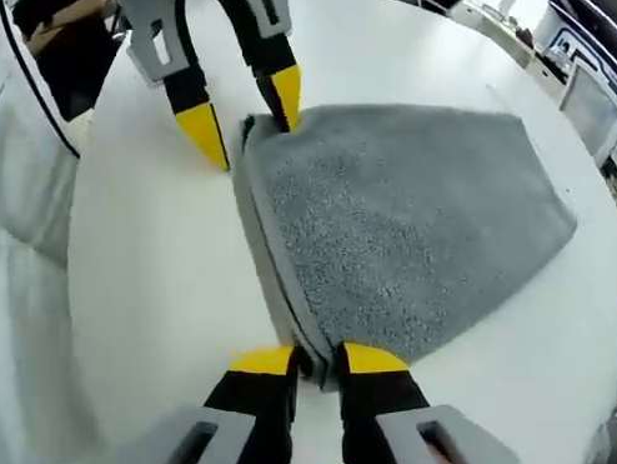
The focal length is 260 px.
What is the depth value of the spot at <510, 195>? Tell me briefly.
Depth: 19.2 centimeters.
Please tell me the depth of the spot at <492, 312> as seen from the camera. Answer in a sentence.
It's roughly 14.7 centimeters from the lens.
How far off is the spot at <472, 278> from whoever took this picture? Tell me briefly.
Somewhere near 14.8 centimeters.
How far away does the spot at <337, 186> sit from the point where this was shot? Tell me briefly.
Roughly 15.6 centimeters.
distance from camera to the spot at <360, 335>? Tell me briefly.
Looks like 12.5 centimeters.
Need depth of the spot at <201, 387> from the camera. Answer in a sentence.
The depth is 10.3 centimeters.
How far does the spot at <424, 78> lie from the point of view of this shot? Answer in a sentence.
It's roughly 27.2 centimeters from the lens.
